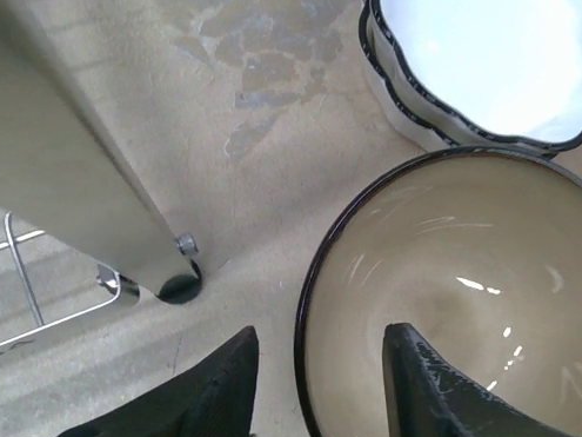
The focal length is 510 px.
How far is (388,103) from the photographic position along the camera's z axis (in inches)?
9.75

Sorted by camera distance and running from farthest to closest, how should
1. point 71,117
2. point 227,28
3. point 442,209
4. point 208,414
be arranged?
point 227,28 > point 442,209 > point 208,414 > point 71,117

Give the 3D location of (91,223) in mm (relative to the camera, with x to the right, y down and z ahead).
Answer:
(-40, 1, 109)

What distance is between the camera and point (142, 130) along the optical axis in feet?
0.86

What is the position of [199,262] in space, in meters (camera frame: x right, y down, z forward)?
(-0.043, 0.021, 0.250)

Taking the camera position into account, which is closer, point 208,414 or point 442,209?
point 208,414

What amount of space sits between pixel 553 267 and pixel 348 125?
0.436ft

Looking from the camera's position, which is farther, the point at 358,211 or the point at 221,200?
the point at 221,200

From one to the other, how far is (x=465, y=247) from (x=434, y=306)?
0.03 metres

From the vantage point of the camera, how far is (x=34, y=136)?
0.230ft

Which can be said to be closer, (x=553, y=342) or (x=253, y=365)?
(x=253, y=365)

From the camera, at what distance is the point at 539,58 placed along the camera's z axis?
257 mm

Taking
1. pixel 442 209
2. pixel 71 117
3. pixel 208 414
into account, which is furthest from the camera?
pixel 442 209

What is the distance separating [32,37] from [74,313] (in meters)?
0.21

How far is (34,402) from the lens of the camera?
232 mm

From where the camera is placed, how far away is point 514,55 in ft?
0.84

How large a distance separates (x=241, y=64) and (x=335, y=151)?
0.07 meters

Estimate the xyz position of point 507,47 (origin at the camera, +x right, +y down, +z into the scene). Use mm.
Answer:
(113, -89, 256)

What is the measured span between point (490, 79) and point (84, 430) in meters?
0.24

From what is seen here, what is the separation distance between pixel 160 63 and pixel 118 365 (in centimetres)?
14.9

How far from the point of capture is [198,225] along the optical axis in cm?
25.4

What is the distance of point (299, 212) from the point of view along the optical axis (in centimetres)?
26.0

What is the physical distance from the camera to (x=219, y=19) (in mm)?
277
